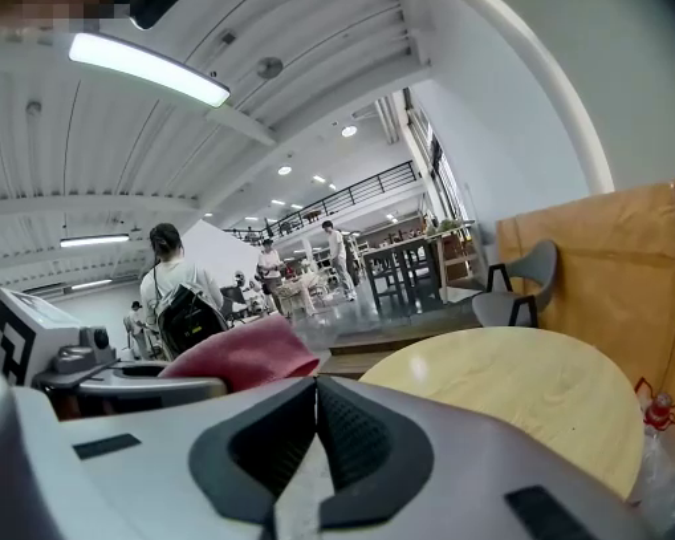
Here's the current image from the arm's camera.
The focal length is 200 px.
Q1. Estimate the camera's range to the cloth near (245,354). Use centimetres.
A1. 14.7cm.

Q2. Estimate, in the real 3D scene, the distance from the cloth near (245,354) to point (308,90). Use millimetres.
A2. 2644mm.

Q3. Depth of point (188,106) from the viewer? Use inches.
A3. 48.4in.

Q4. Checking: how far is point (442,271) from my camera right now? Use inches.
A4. 80.5in.

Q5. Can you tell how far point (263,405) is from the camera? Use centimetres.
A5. 6.8cm.

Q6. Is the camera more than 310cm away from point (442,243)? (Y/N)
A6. N.

